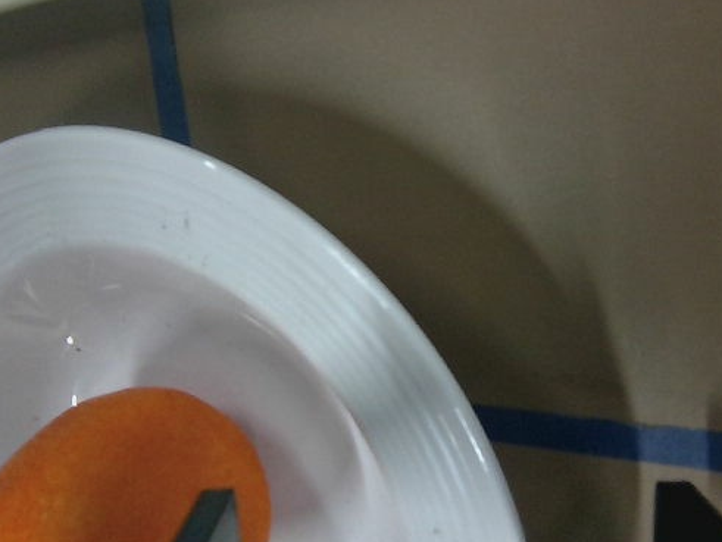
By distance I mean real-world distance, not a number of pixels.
distance from point (494, 318) to point (393, 88) is roughly 6.0 cm
Along the camera's viewing axis, point (393, 88) is 16.0 cm out.
The segment joining point (43, 450) and point (52, 38) has a length of 12.0 cm.
As for point (433, 519) and point (52, 38), the farther away is point (52, 38).
Point (316, 279) has a depth from the camera of 14.9 cm.
The camera is separated from point (494, 318) by 16.3 cm.
The distance from the camera to point (438, 456) comes out to 15.0 cm.
